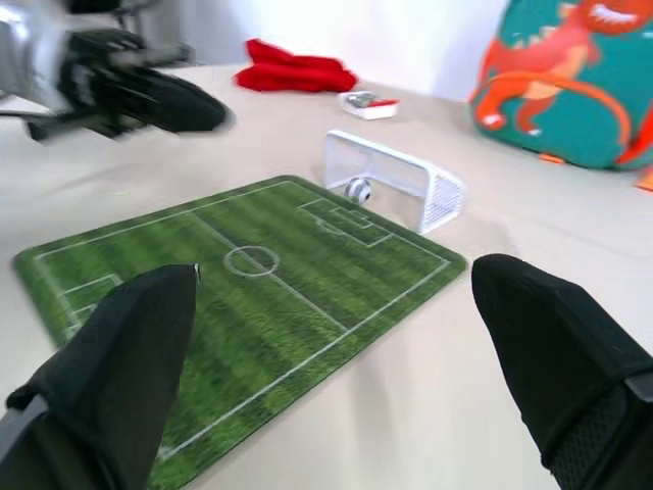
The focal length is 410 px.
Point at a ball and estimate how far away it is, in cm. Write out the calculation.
Pixel: (359, 188)
Edges: (345, 190), (370, 190)
Span in pixels = 370 - 345 = 25 px
Real span ~ 2.4 cm
Distance = focal length * real span / span in pixels = 410 * 2.4 / 25 = 39.4 cm
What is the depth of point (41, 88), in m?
0.255
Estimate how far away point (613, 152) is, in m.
0.467
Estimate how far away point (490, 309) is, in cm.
9.2
